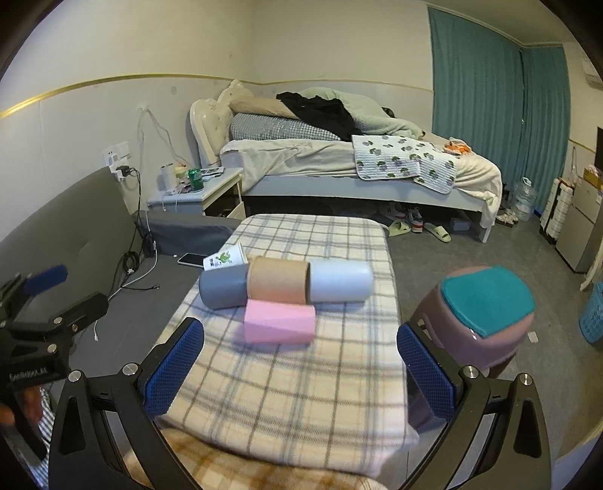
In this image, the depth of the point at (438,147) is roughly 52.4 in.
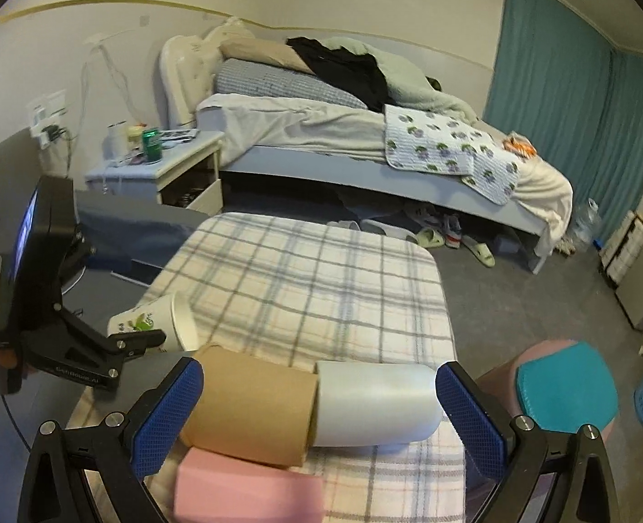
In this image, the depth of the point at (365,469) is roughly 7.4 in.
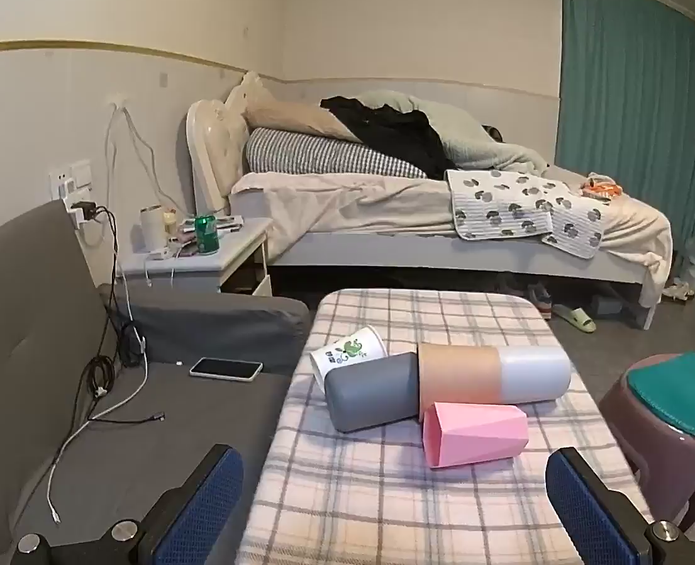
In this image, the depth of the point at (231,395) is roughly 29.9 in.
